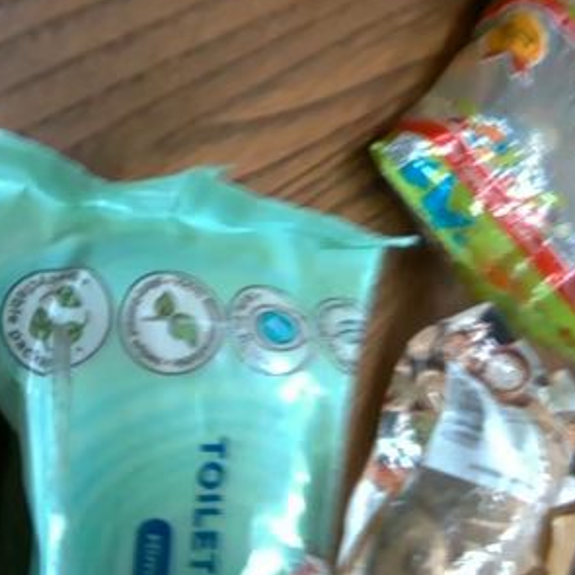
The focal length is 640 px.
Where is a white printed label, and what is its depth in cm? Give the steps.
Position in the image: (486, 437)
Endpoints: (477, 484), (505, 407)
Span in pixels = √((505 - 477)² + (484 - 407)²) = 82 px
Physical span ≈ 3.0 cm
Depth = focal length × physical span / span in pixels = 640 × 3.0 / 82 = 23.4 cm
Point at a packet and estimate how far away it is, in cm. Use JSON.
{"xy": [535, 160], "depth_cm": 20.7}
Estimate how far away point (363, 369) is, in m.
0.212
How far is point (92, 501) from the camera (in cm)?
8.1
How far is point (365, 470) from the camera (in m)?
0.212
